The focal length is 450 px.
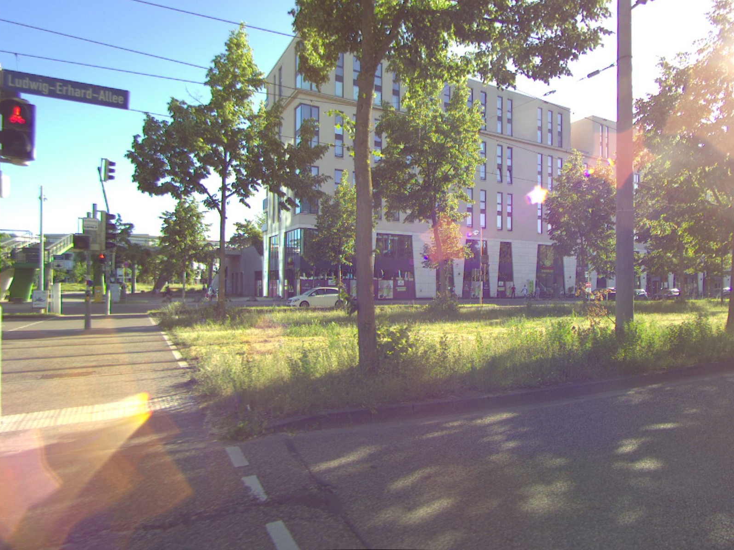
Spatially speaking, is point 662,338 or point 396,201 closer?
point 662,338

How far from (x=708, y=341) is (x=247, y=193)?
1594 cm

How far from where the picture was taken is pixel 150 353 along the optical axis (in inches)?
332

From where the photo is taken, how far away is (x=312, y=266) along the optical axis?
40.5 m

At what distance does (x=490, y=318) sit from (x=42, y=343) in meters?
12.9

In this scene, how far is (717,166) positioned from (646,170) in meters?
2.01

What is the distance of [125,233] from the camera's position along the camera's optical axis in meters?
38.2

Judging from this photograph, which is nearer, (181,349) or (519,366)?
(519,366)

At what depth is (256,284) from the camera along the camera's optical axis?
57199 mm

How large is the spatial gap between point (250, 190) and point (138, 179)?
4583 mm

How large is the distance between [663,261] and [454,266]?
23378 mm

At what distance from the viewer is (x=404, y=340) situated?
6334 millimetres

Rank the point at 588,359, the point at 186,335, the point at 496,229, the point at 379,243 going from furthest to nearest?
the point at 496,229 → the point at 186,335 → the point at 588,359 → the point at 379,243

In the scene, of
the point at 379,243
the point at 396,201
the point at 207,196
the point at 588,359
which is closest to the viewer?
the point at 379,243

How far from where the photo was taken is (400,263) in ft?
161

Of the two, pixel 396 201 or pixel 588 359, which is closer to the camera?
pixel 588 359

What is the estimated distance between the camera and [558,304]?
22204 mm

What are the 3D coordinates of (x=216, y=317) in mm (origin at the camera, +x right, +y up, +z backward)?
(-5081, -1378, -15352)

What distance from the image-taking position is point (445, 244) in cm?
3548

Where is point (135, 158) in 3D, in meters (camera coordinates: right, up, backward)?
(-7.63, 3.70, -15.14)

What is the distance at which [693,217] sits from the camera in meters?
10.7

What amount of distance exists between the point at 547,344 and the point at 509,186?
174ft

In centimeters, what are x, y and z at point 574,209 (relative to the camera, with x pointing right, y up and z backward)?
(1129, 344, -2428)
